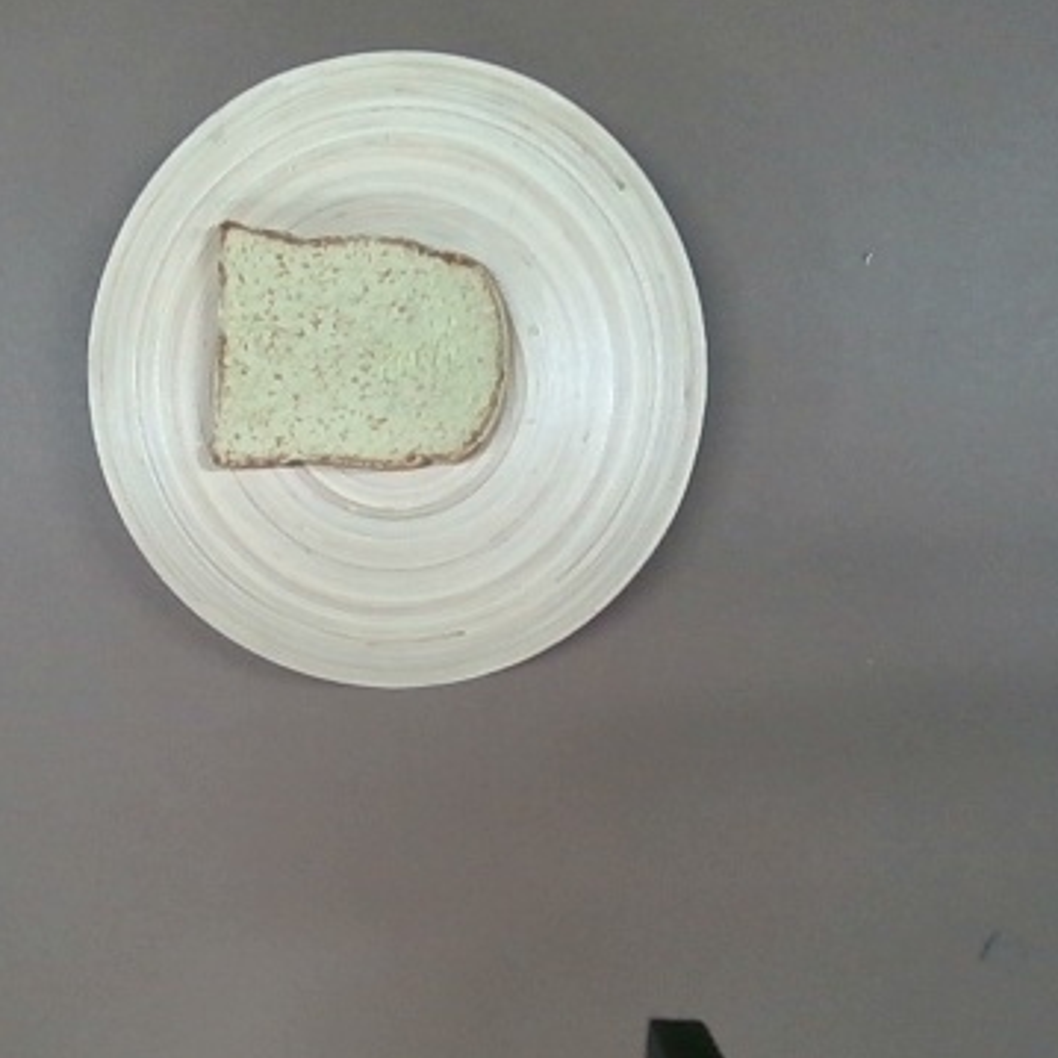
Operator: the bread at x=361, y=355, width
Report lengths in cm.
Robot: 14.2 cm.
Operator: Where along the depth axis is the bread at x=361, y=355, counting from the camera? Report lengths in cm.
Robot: 56.3 cm.
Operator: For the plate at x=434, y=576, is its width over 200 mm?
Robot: Yes.
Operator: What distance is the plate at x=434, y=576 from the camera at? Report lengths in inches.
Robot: 23.3 in.
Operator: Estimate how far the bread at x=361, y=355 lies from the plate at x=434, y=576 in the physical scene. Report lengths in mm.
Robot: 117 mm.
